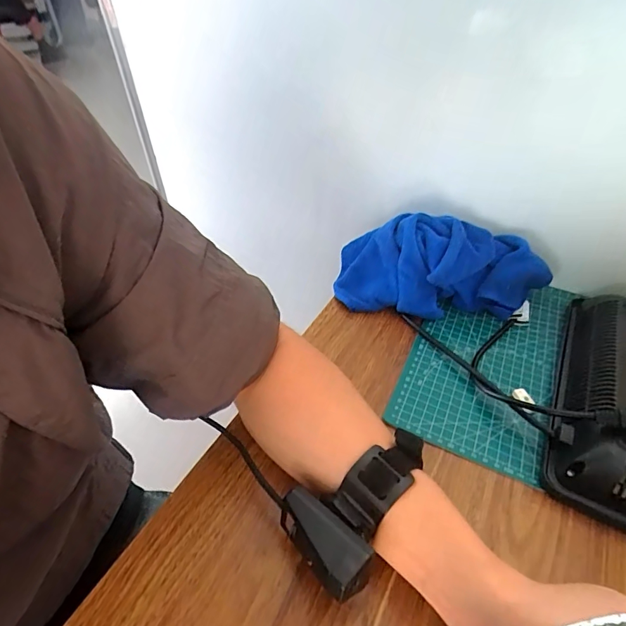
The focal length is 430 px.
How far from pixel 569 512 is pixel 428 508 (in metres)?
0.153

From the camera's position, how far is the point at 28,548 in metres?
0.315

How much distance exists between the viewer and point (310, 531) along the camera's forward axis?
274 millimetres

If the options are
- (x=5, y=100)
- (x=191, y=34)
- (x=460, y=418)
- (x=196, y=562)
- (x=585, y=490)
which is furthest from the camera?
(x=191, y=34)

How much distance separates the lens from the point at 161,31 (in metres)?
0.574

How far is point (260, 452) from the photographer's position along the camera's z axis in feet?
1.164

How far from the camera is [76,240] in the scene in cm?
19.8

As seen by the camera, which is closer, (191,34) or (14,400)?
(14,400)

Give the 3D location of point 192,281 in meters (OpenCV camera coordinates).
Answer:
(-0.073, -0.019, 0.259)

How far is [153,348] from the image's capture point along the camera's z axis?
253mm

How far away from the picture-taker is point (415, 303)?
473 millimetres

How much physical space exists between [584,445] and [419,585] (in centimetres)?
18.7

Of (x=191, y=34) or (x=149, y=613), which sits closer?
(x=149, y=613)

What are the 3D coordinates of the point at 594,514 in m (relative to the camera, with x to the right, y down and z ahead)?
(0.220, 0.158, 0.333)

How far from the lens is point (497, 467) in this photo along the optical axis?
36.5cm

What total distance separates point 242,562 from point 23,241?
0.827ft

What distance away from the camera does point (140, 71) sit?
649mm

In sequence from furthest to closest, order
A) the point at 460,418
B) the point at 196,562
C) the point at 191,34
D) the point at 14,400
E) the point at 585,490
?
the point at 191,34, the point at 460,418, the point at 585,490, the point at 196,562, the point at 14,400

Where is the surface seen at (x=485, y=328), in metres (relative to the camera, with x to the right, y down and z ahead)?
(0.196, 0.018, 0.484)

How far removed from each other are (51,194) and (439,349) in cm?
38.0

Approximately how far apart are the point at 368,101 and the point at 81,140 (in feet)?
1.362

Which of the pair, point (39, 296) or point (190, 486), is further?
point (190, 486)

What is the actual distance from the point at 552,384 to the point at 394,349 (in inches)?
6.29
